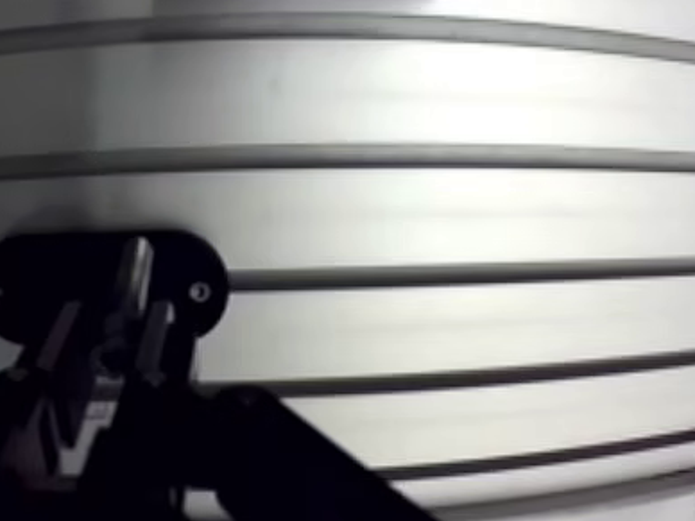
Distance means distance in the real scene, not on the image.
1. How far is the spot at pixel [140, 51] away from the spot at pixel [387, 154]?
4.1 inches
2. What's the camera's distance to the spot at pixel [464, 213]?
11.0 inches
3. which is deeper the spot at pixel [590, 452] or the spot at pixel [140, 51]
the spot at pixel [590, 452]
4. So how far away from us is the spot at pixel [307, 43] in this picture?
9.7 inches
